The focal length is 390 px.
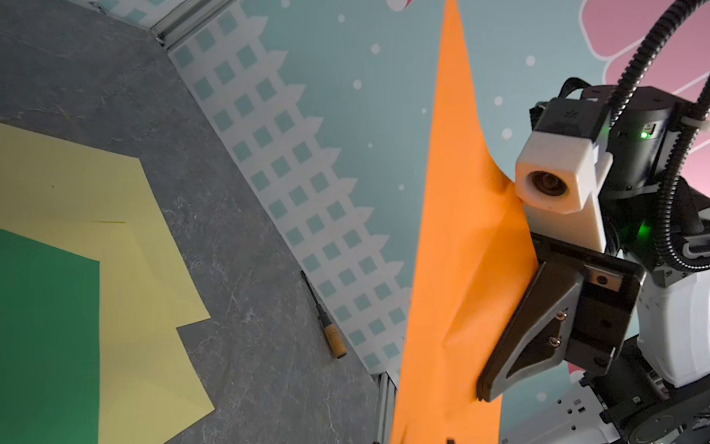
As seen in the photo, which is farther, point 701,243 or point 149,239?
point 149,239

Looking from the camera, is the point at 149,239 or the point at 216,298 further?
the point at 216,298

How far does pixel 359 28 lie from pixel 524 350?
632 millimetres

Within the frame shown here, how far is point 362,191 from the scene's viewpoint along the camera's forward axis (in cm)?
75.6

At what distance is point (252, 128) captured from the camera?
30.20 inches

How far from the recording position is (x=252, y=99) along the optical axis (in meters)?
0.757

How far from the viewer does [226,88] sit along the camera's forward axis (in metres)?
0.761

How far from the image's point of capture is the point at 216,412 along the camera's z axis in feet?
1.244

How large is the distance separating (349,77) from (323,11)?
108mm

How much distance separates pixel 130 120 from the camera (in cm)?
50.5

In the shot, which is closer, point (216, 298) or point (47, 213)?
point (47, 213)

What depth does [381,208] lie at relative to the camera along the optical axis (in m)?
0.756

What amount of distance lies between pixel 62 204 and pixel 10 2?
218 millimetres

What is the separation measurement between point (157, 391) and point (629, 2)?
0.843 meters

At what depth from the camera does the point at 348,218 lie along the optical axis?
0.769 m

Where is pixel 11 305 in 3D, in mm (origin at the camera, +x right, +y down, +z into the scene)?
(-226, 54, 282)

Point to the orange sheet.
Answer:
(446, 280)

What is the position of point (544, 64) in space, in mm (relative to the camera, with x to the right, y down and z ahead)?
(336, -257, 665)
